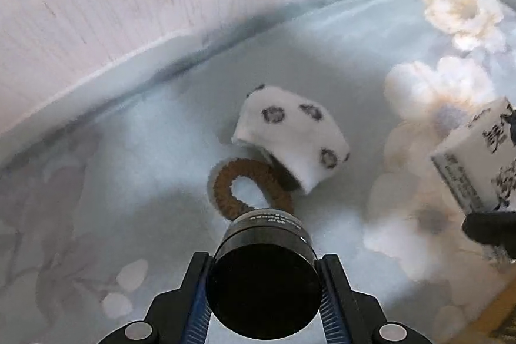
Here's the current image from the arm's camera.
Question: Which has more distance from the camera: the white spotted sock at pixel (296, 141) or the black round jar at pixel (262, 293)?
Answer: white spotted sock

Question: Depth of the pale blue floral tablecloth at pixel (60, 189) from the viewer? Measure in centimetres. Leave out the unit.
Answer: 22.7

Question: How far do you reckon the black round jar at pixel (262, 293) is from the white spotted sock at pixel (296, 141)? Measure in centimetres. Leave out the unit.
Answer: 10.9

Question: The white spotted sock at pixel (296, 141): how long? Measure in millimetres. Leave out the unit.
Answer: 69

